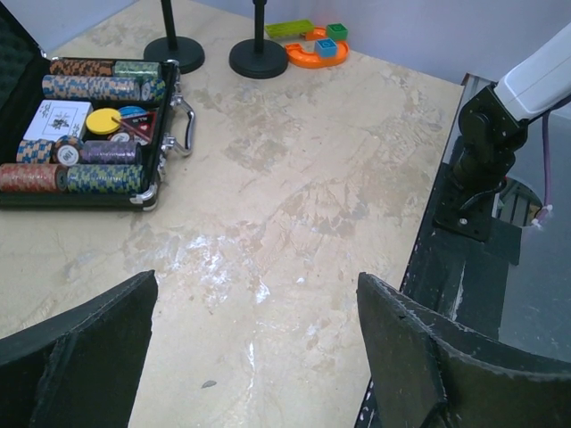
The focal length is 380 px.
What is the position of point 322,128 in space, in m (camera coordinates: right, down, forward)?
(0.059, -0.136, 0.616)

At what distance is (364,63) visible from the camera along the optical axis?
74.8 cm

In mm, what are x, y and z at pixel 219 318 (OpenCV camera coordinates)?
(-72, 113, 410)

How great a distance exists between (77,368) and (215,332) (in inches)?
12.96

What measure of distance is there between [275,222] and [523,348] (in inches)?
12.29

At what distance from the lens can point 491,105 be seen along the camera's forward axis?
1.474ft

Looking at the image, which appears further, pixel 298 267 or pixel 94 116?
pixel 94 116

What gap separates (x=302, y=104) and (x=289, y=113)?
35 millimetres

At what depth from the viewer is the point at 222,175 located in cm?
53.8

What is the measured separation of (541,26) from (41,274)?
0.822 metres

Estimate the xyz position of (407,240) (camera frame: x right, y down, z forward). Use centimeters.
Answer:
(15.7, 3.4, 49.7)

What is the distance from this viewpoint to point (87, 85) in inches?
22.33

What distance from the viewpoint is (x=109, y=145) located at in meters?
0.489

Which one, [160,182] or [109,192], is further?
[160,182]

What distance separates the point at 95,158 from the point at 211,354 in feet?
0.951

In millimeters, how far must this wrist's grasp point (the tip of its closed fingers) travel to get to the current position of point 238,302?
289

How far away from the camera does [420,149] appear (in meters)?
0.609

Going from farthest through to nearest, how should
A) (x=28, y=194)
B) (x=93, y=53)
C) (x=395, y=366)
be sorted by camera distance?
(x=93, y=53) → (x=28, y=194) → (x=395, y=366)

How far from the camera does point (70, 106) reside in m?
0.556

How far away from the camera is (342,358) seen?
39.7 cm

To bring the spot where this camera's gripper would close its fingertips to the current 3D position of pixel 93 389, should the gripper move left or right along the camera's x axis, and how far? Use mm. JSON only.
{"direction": "left", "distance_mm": 37}

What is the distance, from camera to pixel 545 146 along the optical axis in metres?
0.565

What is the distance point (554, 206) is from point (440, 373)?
23.15 inches

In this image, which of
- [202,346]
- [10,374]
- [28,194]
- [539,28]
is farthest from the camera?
[539,28]

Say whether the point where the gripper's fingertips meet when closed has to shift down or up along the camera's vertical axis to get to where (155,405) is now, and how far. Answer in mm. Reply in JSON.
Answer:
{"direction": "down", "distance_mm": 154}

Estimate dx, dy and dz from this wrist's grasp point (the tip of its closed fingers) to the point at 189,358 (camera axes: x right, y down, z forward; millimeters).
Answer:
(-86, 120, 235)

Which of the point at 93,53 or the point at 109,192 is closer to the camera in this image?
the point at 109,192
